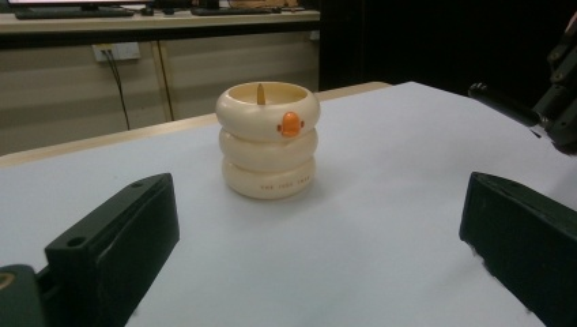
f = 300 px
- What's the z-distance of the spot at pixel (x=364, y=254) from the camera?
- About 244 millimeters
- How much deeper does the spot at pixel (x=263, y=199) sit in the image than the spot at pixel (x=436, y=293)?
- About 86 millimeters
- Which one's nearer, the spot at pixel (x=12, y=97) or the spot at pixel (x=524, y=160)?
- The spot at pixel (x=524, y=160)
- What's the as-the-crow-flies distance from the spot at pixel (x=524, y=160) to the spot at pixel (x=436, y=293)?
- About 288 millimeters
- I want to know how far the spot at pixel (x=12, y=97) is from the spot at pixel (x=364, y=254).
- About 1424 millimeters
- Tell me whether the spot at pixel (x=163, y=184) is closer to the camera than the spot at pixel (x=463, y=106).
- Yes
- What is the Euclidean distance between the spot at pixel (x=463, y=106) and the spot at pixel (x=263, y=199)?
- About 465 millimeters
